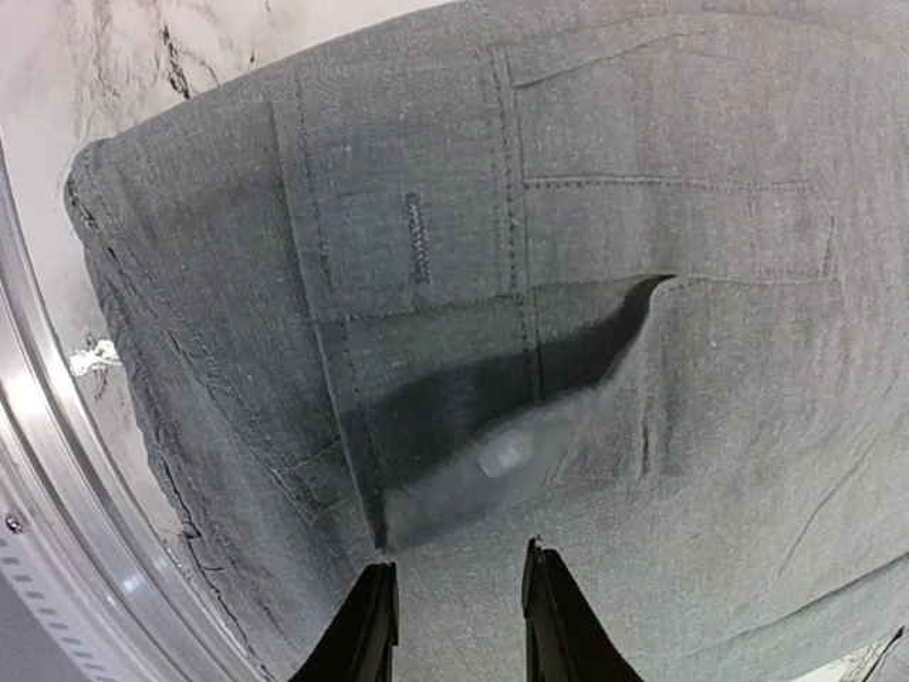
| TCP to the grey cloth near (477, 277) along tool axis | 5.0cm |
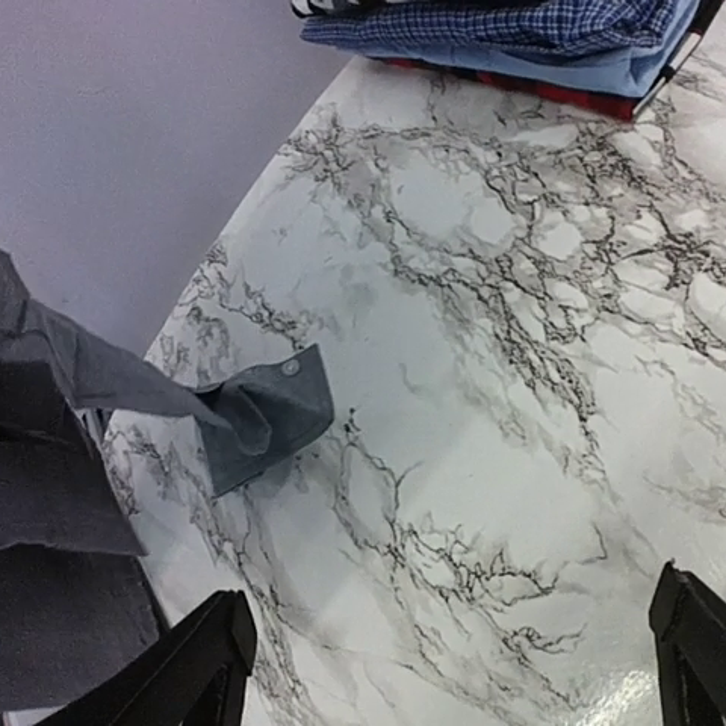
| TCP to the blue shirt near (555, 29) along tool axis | 20.0cm |
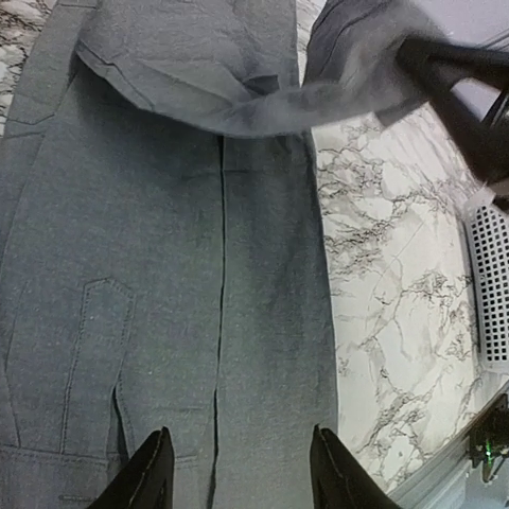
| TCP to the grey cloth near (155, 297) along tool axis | 11.2cm |
